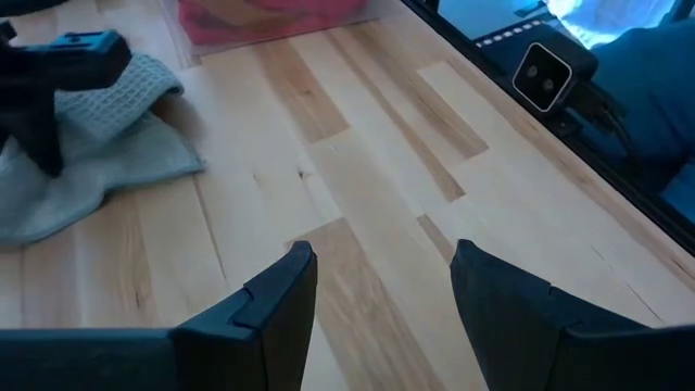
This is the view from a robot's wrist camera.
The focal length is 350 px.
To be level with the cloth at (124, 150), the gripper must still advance 18.5 centimetres.
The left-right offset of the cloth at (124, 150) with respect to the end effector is 19.7 centimetres left.
